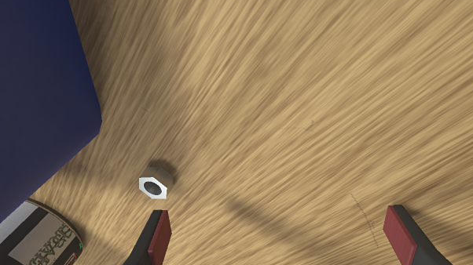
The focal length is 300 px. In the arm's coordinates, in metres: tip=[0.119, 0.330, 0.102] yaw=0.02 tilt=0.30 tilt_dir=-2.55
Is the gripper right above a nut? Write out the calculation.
Nut: at (158, 178)
Spot straight below the gripper: (282, 192)
Gap right in the image ≈ -0.065 m
Gap up in the image ≈ 0.003 m
Image right, in the arm's axes = (cos(yaw), sin(yaw)) = (cos(0.02), sin(0.02)) = (1.000, 0.020)
Image up, in the arm's axes = (-sin(yaw), cos(yaw)) = (-0.020, 1.000)
Move = gap right × image right + gap up × image up = -0.065 × (1.000, 0.020) + 0.003 × (-0.020, 1.000) = (-0.065, 0.002) m
New position = tip + move = (0.119, 0.330) + (-0.065, 0.002) = (0.054, 0.332) m
Length of the move = √((-0.065)² + 0.002²) = 0.065 m
Lined up (within 0.02 m)? 0.065 ≥ 0.02, so no
